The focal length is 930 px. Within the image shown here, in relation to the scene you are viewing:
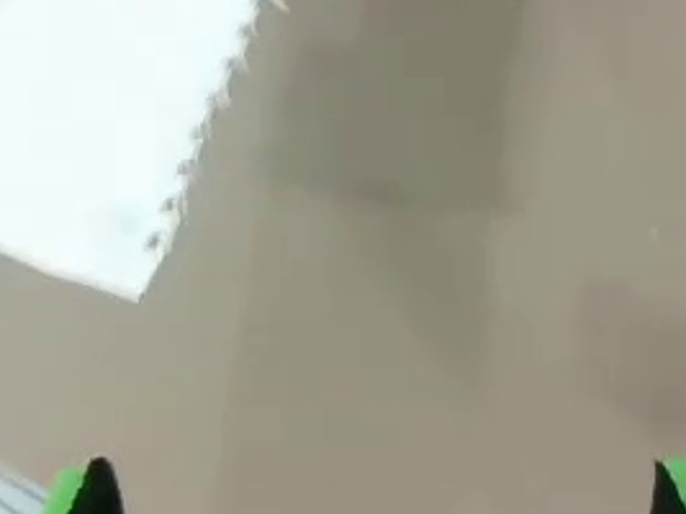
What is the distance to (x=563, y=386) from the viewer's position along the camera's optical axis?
370mm

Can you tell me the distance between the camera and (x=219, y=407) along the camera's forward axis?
47.4 cm

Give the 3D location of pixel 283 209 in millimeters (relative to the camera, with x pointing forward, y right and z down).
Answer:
(444, -28, -23)

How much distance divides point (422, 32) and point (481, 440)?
0.587ft

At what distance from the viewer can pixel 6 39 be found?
0.892ft

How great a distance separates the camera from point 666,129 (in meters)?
0.34

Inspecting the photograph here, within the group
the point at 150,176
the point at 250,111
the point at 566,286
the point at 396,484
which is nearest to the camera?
the point at 150,176

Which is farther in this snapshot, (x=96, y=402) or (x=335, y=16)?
(x=96, y=402)

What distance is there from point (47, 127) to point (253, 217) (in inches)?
7.99

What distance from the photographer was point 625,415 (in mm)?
356

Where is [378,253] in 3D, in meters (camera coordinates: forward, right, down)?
(0.416, 0.016, -0.002)

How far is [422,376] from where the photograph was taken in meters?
0.41

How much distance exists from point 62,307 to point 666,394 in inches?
13.89

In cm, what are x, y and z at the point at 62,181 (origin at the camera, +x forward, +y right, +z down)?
(25.0, -7.8, -2.0)

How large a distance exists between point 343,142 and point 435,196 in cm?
5.4

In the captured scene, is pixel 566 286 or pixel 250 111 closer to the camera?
pixel 566 286

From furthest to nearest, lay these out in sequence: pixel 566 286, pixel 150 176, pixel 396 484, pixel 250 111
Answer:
pixel 250 111 > pixel 396 484 > pixel 566 286 > pixel 150 176

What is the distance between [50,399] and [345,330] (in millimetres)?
228

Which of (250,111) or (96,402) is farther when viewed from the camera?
(96,402)

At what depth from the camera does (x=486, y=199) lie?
0.39m

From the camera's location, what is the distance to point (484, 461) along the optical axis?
0.39 metres

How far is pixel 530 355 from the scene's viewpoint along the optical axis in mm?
377

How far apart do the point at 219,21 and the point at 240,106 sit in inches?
8.22
